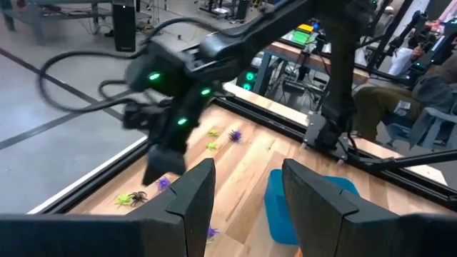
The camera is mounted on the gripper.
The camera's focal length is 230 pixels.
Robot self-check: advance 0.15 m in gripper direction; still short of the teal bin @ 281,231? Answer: yes
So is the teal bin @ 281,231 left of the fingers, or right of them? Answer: right
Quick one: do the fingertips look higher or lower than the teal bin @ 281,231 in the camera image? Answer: higher
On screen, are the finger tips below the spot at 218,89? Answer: yes
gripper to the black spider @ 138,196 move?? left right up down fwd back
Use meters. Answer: 0.180 m left, 0.206 m down and 0.263 m forward
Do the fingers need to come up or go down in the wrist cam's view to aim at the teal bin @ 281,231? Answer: down
